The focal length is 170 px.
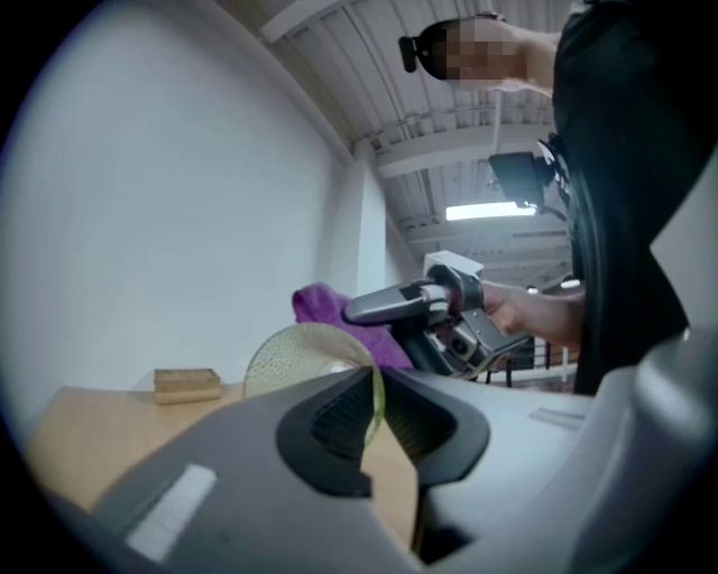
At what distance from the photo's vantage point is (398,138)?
53.05 inches

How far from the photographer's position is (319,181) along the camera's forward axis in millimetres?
1069

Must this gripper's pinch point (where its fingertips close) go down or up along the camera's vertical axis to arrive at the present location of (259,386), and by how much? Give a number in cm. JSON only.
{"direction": "down", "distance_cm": 2.8}

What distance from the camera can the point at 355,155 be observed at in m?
1.347

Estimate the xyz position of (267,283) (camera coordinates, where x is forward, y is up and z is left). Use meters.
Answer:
(0.739, 0.000, 0.477)

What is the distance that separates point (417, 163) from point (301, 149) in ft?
3.431

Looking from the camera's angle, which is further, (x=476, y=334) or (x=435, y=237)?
(x=435, y=237)

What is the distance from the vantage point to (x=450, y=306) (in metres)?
0.153

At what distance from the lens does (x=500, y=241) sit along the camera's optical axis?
279.5cm

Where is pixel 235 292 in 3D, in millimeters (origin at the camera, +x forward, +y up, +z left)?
(591, -37, 545)

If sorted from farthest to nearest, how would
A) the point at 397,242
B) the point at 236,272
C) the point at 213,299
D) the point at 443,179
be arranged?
the point at 397,242 → the point at 443,179 → the point at 236,272 → the point at 213,299

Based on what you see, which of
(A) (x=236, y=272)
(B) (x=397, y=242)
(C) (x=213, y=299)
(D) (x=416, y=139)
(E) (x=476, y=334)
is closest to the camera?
(E) (x=476, y=334)

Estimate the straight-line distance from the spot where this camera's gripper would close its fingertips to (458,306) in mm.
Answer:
90

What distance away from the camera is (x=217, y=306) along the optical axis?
1.704 feet

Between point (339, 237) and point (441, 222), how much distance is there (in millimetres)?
2260

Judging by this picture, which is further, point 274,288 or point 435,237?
point 435,237

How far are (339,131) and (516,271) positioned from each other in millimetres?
4311

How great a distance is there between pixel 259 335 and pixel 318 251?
24.15 inches

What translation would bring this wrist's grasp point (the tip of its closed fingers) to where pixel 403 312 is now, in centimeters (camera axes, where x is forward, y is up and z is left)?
(3.1, 2.9, -2.2)

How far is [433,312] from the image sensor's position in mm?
147

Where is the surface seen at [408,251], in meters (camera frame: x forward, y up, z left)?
(3.354, 0.642, -0.842)

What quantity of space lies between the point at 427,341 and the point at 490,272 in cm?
428.3

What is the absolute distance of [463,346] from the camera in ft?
0.425

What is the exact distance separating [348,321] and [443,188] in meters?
2.487

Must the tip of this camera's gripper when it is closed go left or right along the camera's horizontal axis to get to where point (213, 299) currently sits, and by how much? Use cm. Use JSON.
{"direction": "left", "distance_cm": 59.1}

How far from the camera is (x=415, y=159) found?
51.93 inches

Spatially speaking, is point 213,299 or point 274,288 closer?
point 213,299
